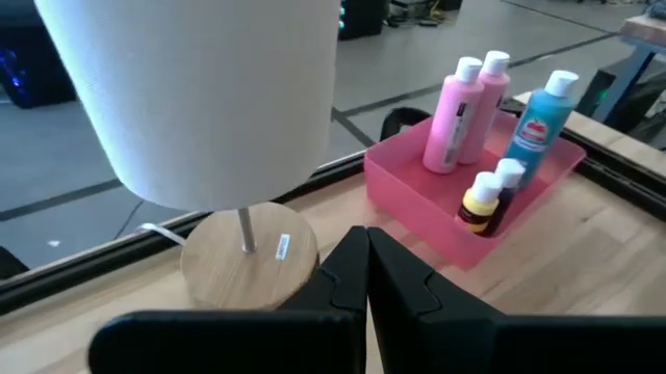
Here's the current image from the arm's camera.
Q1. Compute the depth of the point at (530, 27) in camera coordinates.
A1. Around 3845 mm

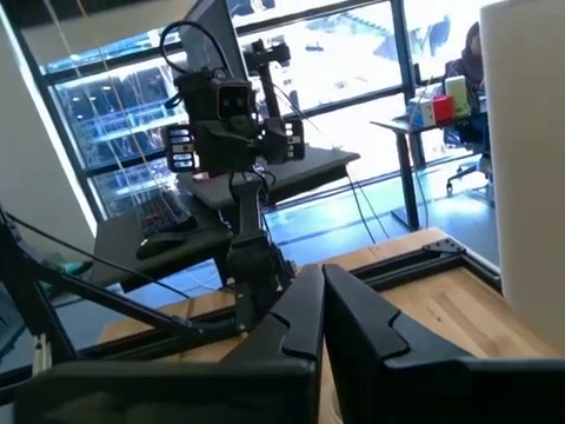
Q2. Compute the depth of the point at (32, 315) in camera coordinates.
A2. Around 607 mm

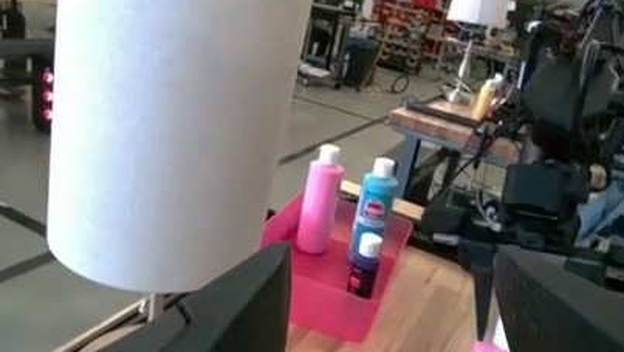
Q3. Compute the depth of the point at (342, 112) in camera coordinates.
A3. Around 4921 mm

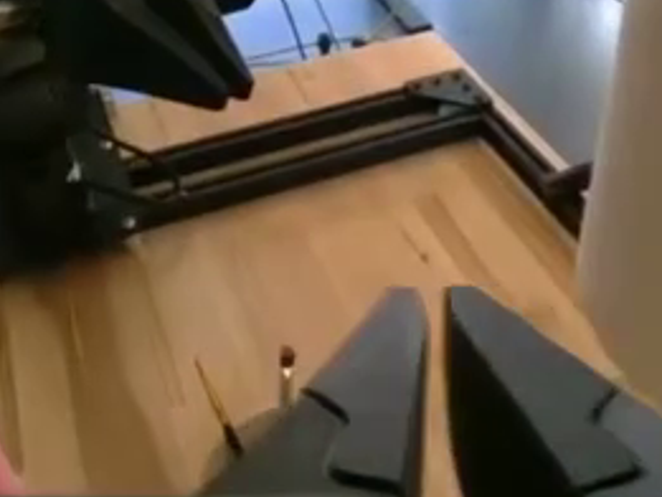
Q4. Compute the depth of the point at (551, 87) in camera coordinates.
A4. Around 2229 mm

